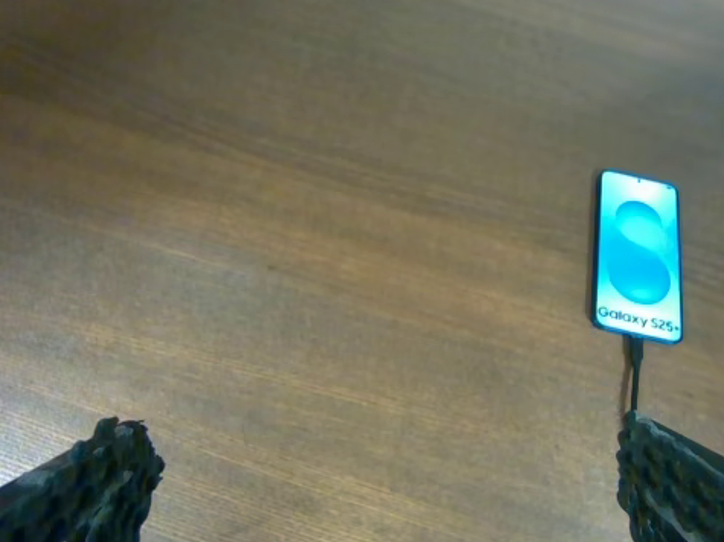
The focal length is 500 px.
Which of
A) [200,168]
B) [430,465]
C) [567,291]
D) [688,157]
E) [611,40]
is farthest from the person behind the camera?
[611,40]

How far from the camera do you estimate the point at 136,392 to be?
359mm

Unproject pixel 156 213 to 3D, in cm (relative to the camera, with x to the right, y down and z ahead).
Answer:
(-16.7, -4.7, 41.4)

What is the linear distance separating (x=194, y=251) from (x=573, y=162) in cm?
35.0

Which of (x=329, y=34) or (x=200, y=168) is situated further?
(x=329, y=34)

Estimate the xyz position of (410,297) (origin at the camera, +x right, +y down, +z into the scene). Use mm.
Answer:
(40, 21, 397)

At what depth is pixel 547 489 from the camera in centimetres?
34.6

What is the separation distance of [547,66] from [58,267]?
490 millimetres

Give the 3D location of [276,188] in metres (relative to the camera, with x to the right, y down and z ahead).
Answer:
(-0.072, -0.071, 0.429)

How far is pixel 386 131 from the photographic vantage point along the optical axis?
1.507 feet

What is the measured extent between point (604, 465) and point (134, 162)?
0.448 meters

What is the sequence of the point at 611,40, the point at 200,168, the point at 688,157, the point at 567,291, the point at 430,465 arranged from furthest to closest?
the point at 611,40
the point at 688,157
the point at 200,168
the point at 567,291
the point at 430,465

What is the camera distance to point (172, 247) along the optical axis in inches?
15.87

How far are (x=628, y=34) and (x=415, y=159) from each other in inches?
12.16

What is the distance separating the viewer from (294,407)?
360mm

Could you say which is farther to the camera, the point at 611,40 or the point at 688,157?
the point at 611,40

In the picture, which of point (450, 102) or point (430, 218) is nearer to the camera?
point (430, 218)

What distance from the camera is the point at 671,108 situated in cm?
49.3

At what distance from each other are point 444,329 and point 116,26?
0.426 m

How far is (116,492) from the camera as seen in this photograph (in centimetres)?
8.6

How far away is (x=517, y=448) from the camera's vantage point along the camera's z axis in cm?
35.5

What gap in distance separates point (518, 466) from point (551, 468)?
0.024m

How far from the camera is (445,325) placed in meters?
0.390
